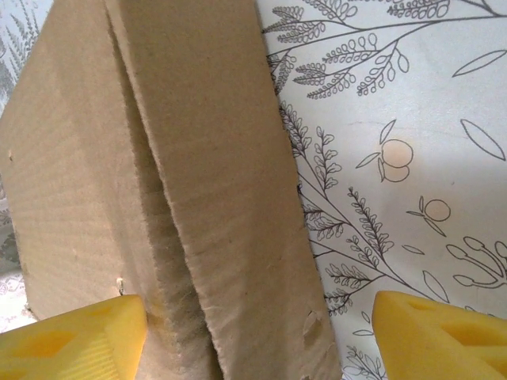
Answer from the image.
Input: End effector frame, image vertical: up or down toward the cardboard at pixel 148,166?
A. down B. up
Output: B.
Input: Left or right: where is the cardboard at pixel 148,166 relative to the jaws?
A. right B. left
Output: B.
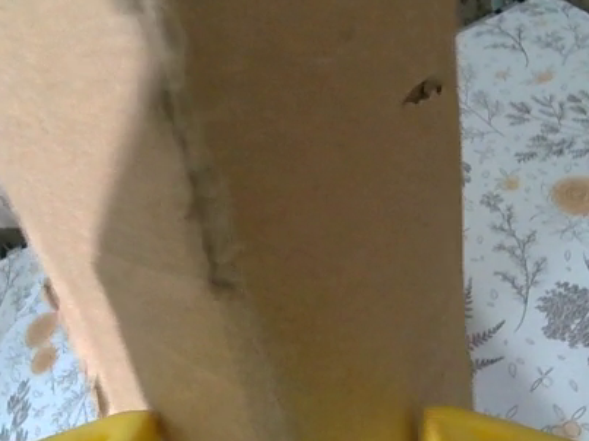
Input: End effector frame, image vertical: up or down toward the cardboard at pixel 198,66?
A. up B. down
Output: A.
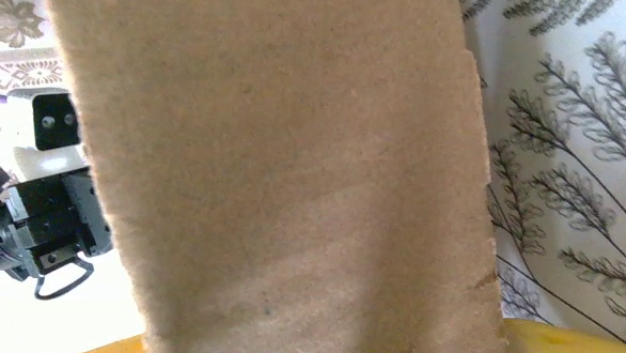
Input: End effector frame, image vertical: up or down toward the cardboard at pixel 274,79?
A. down B. up
Output: B.
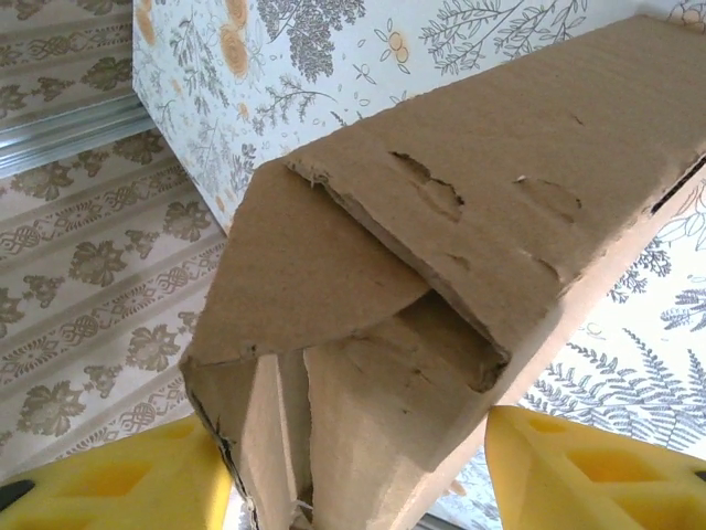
Input: End effector frame, image vertical: up or down toward the cardboard at pixel 388,309?
A. down B. up
Output: B.
